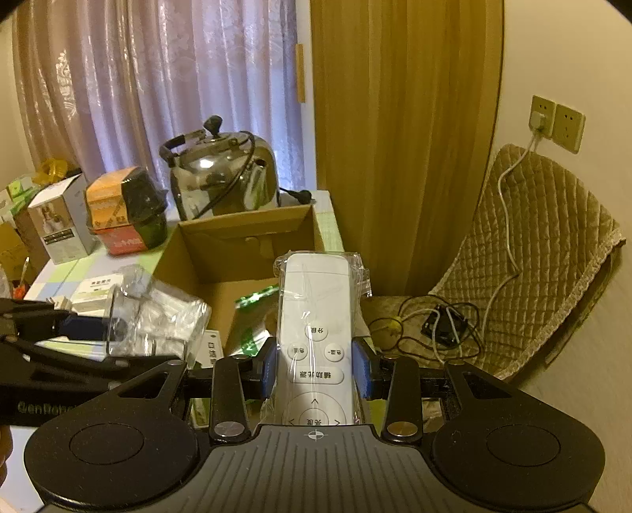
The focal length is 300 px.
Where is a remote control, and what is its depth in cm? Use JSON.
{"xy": [315, 380], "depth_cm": 12.4}
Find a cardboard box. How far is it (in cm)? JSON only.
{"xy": [73, 243], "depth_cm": 54.7}
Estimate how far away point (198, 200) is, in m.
0.52
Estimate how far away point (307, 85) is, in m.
0.79
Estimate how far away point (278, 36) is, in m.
1.05
